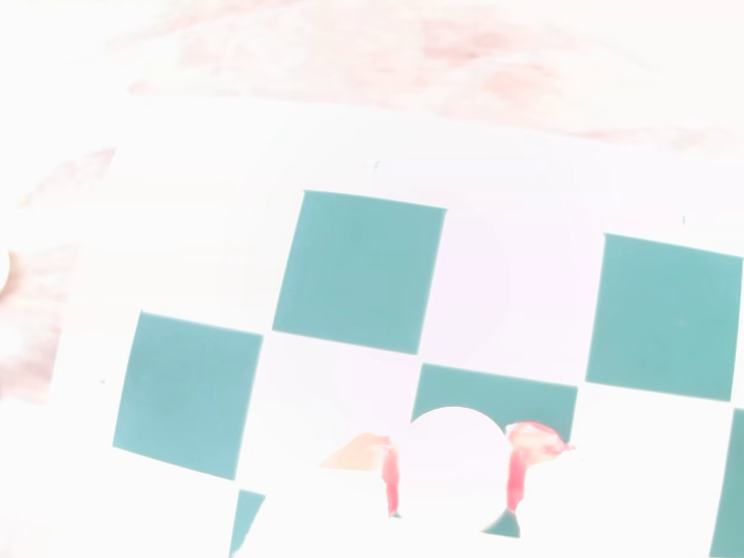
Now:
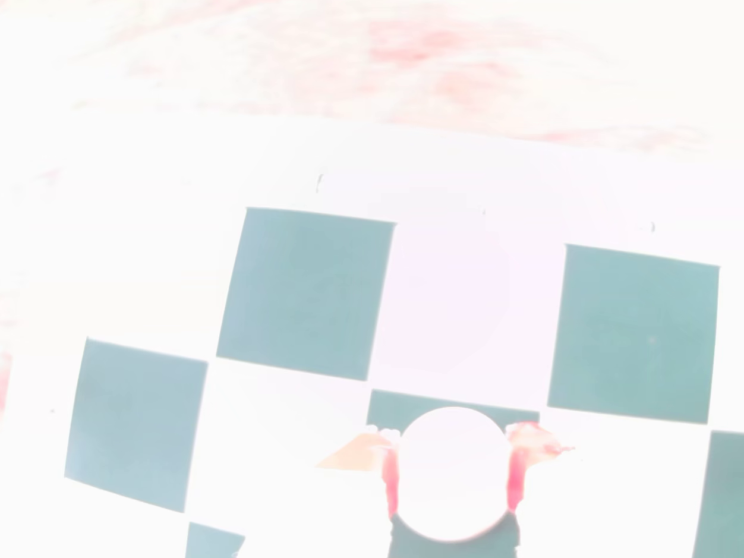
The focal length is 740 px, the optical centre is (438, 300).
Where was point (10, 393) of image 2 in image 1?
[58, 364]
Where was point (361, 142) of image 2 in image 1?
[412, 133]
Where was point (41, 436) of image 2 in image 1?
[89, 406]
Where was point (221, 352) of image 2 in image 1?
[277, 326]
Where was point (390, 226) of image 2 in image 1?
[441, 211]
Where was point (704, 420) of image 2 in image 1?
[727, 398]
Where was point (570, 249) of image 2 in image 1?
[608, 238]
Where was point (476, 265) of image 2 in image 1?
[521, 250]
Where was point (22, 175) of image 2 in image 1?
[74, 154]
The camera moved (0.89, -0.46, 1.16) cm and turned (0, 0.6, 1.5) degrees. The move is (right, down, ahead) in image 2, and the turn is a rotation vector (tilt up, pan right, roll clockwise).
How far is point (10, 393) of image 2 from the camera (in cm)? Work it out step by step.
In image 1: (58, 364)
Lens distortion: too large to triangulate
Depth ≈ 16.5 cm
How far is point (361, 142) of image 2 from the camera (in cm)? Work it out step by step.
In image 1: (412, 133)
Lens distortion: small
With the camera's turn undone = (412, 133) rotated by (0, -0.6, -1.5) degrees = (400, 134)
Shift in x = 400 - 361 = 39 px
Pixels from centre = 400 - 438 = -38 px
Depth = (focal length × move right - pixels from centre × move ahead) / shift = (740 × 0.89 - (-38) × 1.16) / 39 = (658.6 - (-44.08)) / 39 = 702.68 / 39 = 18.0 cm
